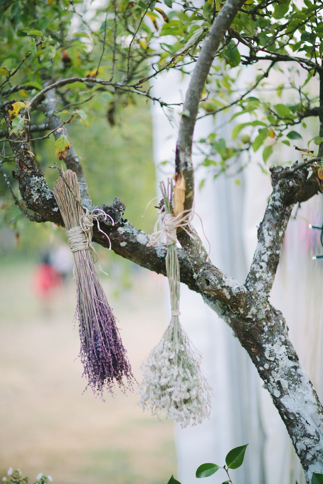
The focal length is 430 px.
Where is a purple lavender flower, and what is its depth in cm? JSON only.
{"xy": [102, 350], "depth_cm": 69.6}
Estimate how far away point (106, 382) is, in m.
0.721
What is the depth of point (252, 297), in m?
0.763
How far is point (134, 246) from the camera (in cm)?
78.6
